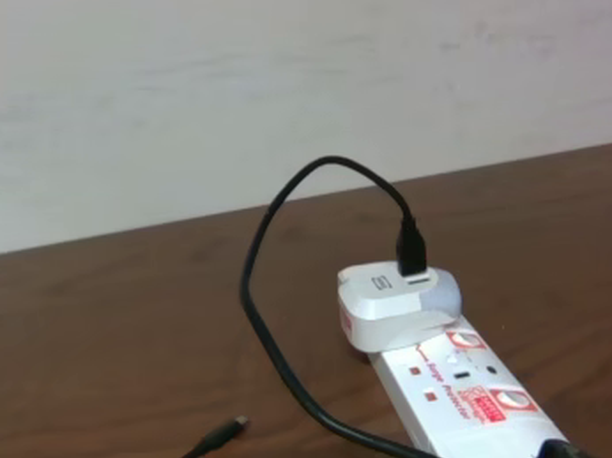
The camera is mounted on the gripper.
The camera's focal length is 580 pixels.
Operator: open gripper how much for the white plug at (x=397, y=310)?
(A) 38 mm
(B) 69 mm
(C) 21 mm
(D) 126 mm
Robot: B
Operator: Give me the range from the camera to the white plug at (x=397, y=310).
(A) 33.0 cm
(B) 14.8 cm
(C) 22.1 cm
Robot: A
